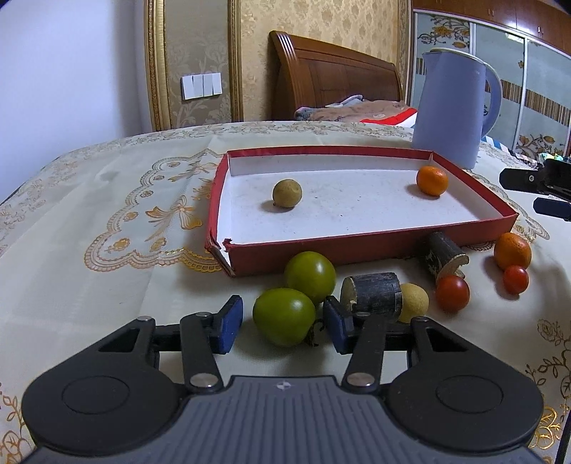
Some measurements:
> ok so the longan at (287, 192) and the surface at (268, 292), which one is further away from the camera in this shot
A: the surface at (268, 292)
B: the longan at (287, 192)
B: the longan at (287, 192)
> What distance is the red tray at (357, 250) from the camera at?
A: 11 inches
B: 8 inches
B: 8 inches
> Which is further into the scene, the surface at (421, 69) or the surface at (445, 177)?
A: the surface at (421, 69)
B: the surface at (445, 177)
A: the surface at (421, 69)
